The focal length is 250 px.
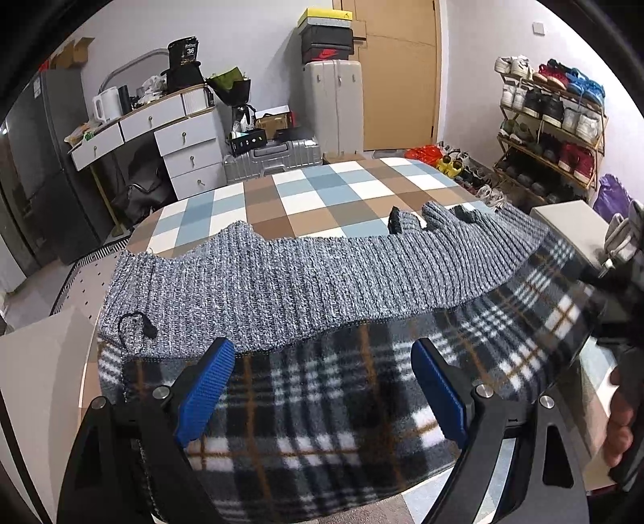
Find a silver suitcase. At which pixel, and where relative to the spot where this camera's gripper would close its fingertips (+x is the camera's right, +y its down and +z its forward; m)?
(277, 159), offset (-0.188, -0.532, 0.845)

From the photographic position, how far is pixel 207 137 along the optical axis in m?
1.002

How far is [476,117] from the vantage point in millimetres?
1288

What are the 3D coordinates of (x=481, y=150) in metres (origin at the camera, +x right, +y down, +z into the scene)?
(1.180, -0.922, 1.387)

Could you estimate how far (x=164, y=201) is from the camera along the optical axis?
116.8 centimetres

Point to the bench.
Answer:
[353, 190]

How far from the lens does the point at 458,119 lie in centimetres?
146.3

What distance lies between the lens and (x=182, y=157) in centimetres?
101.6

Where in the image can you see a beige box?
(567, 222)

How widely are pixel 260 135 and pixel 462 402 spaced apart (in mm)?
1097

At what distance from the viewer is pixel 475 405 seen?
61 mm

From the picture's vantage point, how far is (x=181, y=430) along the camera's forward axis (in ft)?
0.173

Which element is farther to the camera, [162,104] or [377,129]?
[377,129]

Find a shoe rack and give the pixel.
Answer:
[551, 125]

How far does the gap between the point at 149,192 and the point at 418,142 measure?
2047mm

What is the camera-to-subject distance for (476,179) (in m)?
1.180

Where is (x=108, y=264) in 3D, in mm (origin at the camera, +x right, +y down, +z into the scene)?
(-1081, -56, 907)

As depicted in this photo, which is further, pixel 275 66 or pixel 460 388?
pixel 275 66

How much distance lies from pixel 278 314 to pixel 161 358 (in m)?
0.082

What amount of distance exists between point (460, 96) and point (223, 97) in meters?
1.701

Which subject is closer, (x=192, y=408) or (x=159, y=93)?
(x=192, y=408)

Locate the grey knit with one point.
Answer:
[322, 278]
